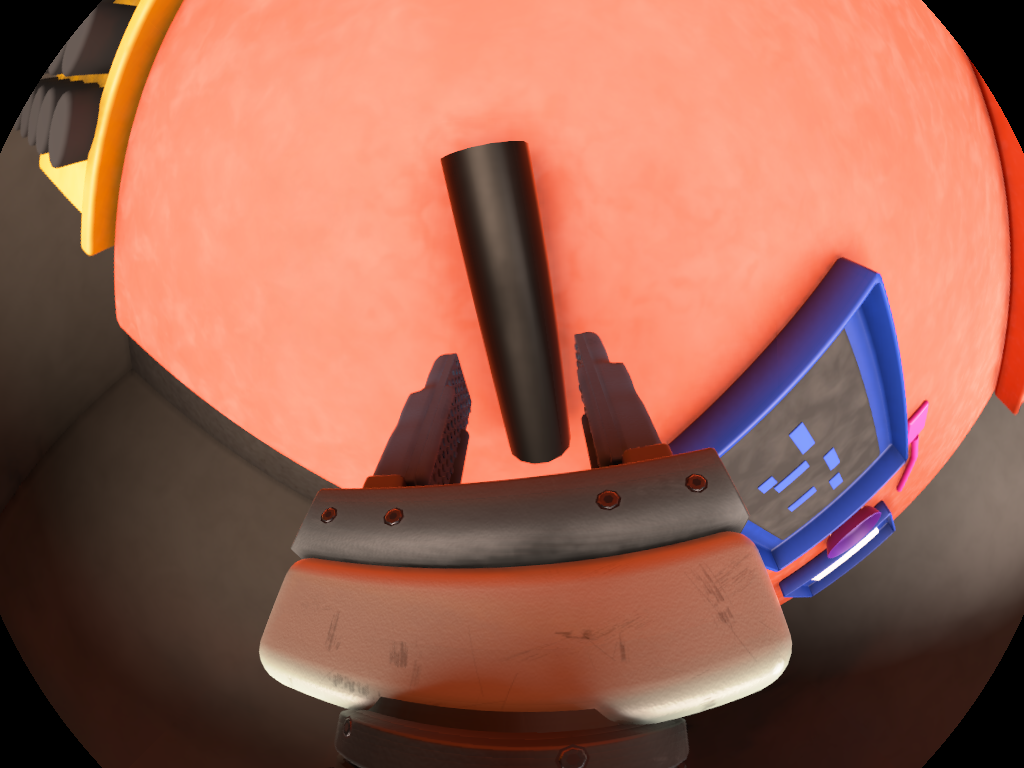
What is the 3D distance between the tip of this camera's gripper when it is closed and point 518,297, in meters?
0.055

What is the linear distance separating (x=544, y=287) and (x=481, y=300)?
3.8 cm

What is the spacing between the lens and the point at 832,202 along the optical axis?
6.65 inches

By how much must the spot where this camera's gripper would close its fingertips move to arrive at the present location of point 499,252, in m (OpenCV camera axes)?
(-0.010, -0.065, 0.020)

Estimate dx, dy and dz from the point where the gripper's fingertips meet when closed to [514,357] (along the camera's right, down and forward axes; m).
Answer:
(-0.002, -0.010, 0.055)

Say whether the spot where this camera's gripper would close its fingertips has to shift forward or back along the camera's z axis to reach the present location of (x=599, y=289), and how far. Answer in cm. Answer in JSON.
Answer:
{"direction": "forward", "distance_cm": 8.1}

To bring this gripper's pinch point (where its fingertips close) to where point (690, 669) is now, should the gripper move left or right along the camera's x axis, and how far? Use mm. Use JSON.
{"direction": "right", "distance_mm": 20}

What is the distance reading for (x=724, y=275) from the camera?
0.220 metres

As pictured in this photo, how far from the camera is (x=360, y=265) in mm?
227

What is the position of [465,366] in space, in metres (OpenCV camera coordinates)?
(-0.038, -0.014, 0.272)

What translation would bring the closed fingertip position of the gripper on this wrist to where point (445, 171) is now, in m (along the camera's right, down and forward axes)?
(-0.040, -0.111, 0.006)

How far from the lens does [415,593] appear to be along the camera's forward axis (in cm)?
4.8

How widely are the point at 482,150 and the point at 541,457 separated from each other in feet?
0.691

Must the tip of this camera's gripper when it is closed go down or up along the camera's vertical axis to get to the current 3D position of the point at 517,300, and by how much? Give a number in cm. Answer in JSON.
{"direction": "up", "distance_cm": 4.1}

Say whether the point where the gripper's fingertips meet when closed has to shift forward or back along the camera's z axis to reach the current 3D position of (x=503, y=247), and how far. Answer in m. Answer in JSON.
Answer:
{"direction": "forward", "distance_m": 0.019}

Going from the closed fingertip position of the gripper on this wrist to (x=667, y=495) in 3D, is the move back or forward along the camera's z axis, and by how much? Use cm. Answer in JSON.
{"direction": "back", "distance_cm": 9.7}

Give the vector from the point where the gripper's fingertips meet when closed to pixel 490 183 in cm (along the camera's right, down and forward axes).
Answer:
(-1.5, -9.7, 0.0)

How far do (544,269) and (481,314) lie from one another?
0.154ft

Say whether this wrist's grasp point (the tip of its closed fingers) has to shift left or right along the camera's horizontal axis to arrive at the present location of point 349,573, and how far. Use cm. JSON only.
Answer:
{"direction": "left", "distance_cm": 3.4}

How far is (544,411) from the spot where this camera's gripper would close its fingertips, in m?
0.085
